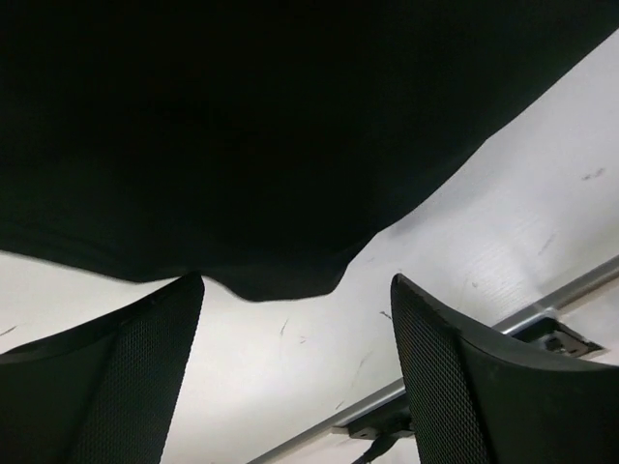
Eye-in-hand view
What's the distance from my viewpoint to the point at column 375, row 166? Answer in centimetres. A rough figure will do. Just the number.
13
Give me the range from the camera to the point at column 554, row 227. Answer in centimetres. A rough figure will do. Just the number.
18
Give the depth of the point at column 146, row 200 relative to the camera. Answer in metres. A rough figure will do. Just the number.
0.13
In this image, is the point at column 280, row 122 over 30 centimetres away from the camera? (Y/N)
N
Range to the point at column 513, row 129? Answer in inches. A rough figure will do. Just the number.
5
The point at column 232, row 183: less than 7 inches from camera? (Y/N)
Y
